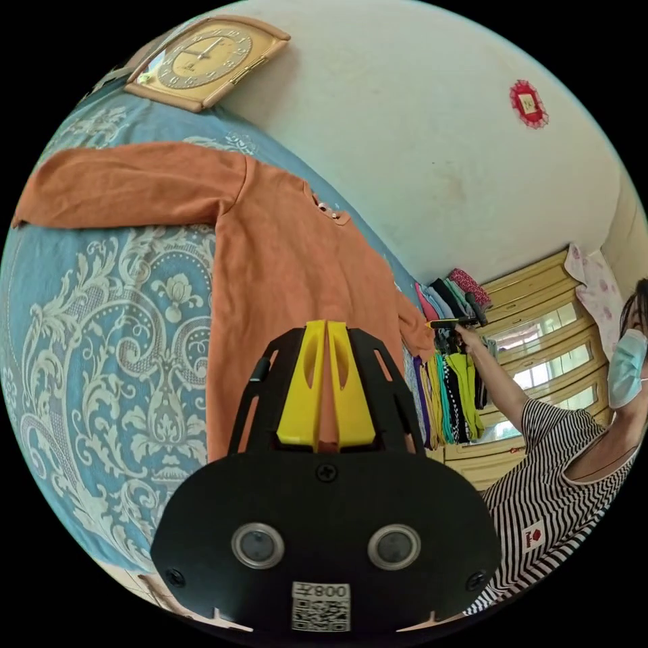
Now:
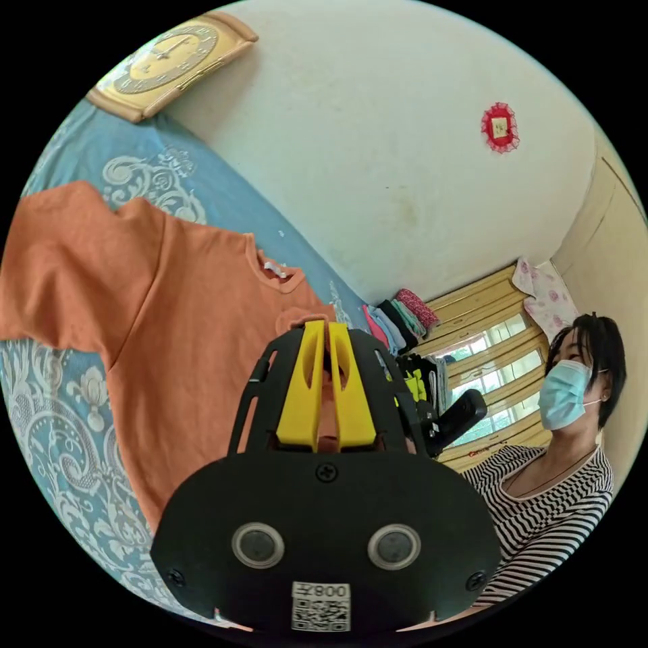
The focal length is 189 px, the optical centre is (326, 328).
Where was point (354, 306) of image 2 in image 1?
[406, 282]
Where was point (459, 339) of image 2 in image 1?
[512, 324]
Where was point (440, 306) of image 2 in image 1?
[494, 289]
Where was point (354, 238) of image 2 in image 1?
[405, 213]
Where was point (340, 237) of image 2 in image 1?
[392, 212]
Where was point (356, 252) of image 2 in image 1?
[408, 227]
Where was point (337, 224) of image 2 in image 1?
[388, 199]
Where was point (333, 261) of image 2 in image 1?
[386, 237]
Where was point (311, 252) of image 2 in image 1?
[365, 225]
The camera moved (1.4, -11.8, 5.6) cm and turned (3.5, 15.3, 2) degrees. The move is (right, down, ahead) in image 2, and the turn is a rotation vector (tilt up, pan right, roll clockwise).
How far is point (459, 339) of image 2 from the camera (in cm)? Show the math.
Same point in image 1: (512, 324)
Lens distortion: too large to triangulate
Depth by eye ≈ 194.0 cm
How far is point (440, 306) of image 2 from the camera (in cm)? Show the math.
Same point in image 1: (494, 289)
Lens distortion: too large to triangulate
Depth by eye ≈ 215.4 cm
